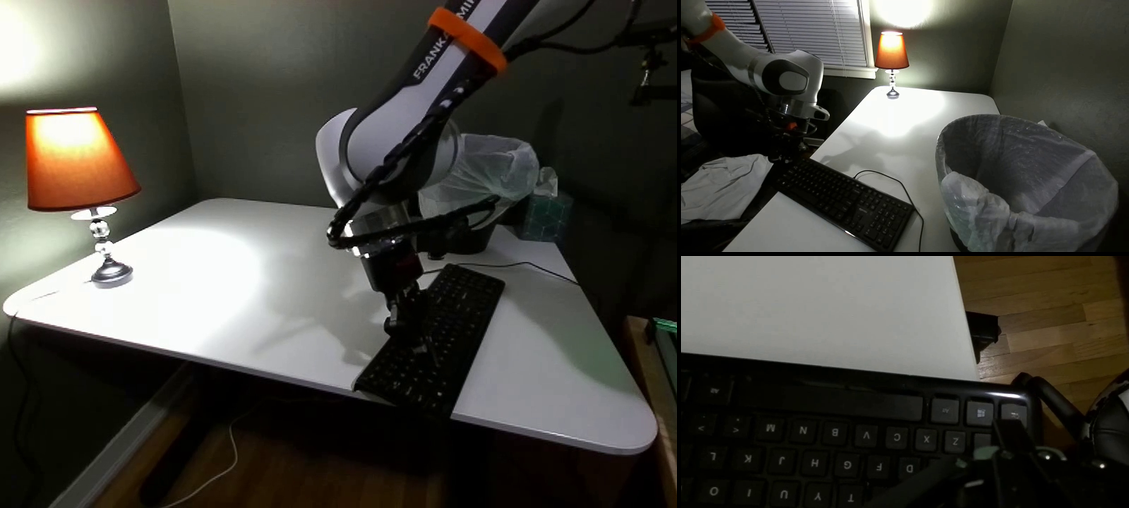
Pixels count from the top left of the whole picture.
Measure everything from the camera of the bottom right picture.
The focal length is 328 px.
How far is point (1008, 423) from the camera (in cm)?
16.1
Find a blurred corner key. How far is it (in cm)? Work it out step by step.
Position in the image: (1014, 412)
Endpoints: (1001, 411), (1026, 417)
Span in pixels = sqrt((1026 - 1001)^2 + (417 - 411)^2) = 26 px
Real span: about 1.9 cm
Depth = focal length * real span / span in pixels = 328 * 1.9 / 26 = 24.0 cm
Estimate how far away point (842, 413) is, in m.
0.207
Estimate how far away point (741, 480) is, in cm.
19.1
